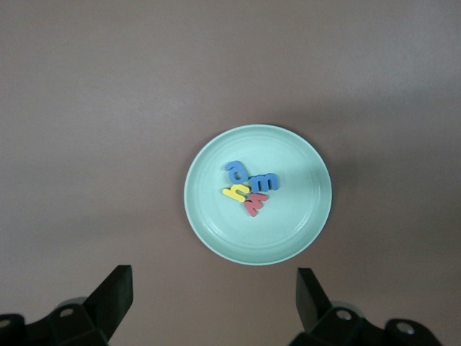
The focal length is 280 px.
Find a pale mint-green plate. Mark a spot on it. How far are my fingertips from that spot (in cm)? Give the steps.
Where the fingertips would meet: pixel (215, 281), depth ≈ 16.4 cm
Pale mint-green plate: pixel (290, 220), depth ≈ 40.7 cm
Ahead = object depth − fingertip depth = 40.7 − 16.4 = 24.3 cm
Right of the fingertips ≈ 9.5 cm
Down from the fingertips ≈ 0.2 cm
Total distance = √(ahead² + right² + down²) = √(24.3² + 9.5² + 0.2²) = 26.1 cm
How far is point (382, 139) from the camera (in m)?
0.383
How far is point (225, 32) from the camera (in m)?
0.361
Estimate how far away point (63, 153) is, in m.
0.404
